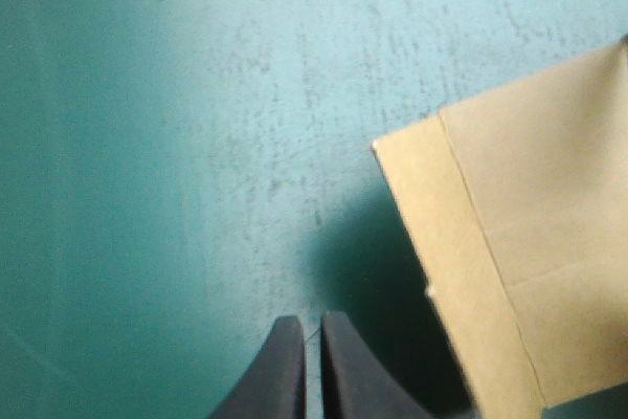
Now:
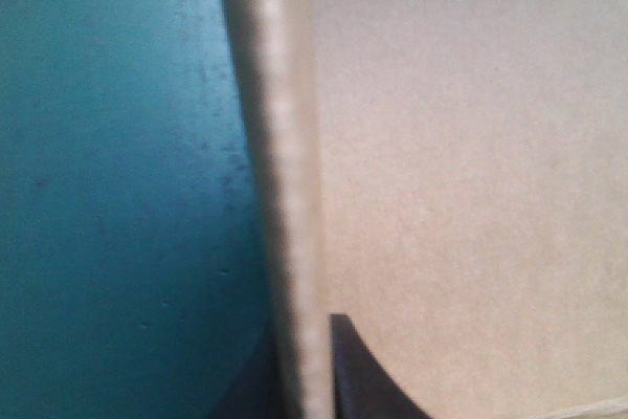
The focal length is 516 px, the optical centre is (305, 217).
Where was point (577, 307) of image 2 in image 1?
out of view
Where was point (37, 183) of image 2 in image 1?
[275, 185]
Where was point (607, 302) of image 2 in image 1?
out of view
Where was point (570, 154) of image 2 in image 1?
out of view
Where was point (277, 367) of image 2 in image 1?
on the gripper
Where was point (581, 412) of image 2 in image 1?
out of view
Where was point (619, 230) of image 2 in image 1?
out of view
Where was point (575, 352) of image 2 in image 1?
out of view
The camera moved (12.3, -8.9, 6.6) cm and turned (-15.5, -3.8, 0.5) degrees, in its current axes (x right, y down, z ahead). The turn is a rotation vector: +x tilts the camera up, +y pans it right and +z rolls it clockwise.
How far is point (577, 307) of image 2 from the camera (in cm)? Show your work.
In image 1: out of view, so can't triangulate
Depth: about 25.4 cm
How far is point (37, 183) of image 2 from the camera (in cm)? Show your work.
In image 1: (275, 185)
Lens distortion: small
Corrected for the turn = (275, 185) rotated by (15.5, 3.8, -0.5) degrees = (308, 39)
Parallax in x = 308 - 37 = 271 px
Pixels from centre = 308 - 305 = 3 px
Depth = (focal length * move right - pixels from centre * move ahead) / parallax = (516 * 12.3 - 3 * 6.6) / 271 = (6346.8 - 19.8) / 271 = 6327 / 271 = 23.3 cm
